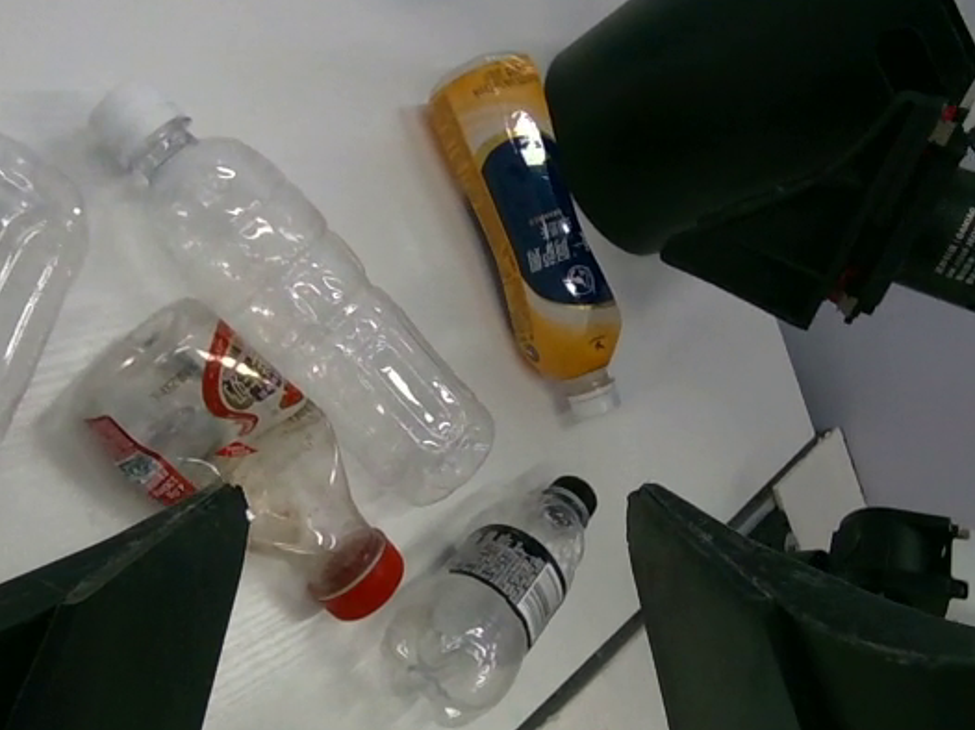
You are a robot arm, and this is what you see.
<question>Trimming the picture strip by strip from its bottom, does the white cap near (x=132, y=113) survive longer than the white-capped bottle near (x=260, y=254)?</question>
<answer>Yes.</answer>
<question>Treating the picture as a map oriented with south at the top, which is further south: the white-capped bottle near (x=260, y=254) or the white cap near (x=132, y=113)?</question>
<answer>The white cap.</answer>
